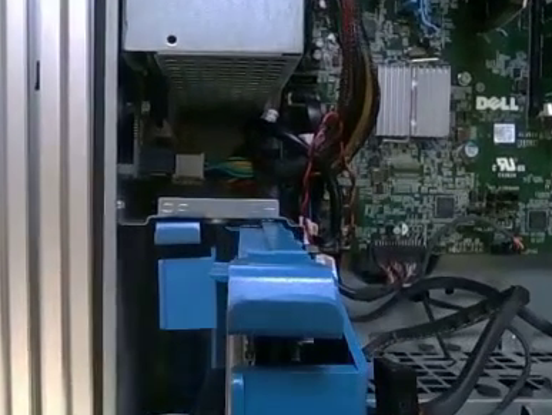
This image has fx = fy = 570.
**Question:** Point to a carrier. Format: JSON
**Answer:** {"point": [293, 414]}

